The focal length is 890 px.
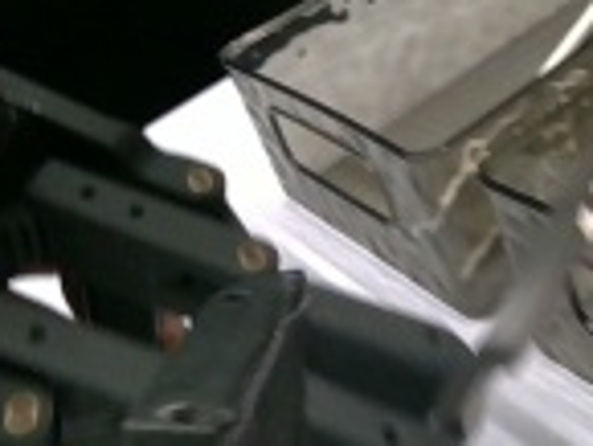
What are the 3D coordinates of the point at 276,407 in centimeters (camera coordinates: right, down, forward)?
(-0.2, 1.7, 8.3)

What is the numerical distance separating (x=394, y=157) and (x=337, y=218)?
0.336 feet

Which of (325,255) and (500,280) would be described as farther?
(325,255)

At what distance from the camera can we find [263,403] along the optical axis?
3.08 inches

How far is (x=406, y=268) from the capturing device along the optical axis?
1.151 feet

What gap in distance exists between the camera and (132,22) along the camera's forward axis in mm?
1070

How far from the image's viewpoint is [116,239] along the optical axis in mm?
174

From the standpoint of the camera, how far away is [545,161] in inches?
11.80

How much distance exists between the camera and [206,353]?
8.2 centimetres

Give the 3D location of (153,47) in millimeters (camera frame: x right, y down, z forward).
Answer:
(-164, -207, 1098)

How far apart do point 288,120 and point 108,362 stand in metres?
0.240

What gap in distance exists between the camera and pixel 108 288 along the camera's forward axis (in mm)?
184

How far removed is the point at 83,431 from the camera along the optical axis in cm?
14.8

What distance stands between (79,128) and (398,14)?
283 mm

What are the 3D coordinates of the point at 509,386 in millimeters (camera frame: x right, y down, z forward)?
(72, 55, 291)

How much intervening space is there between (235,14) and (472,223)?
882 millimetres

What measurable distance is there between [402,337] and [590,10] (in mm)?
366

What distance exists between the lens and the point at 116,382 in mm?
147

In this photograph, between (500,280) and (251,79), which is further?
(251,79)
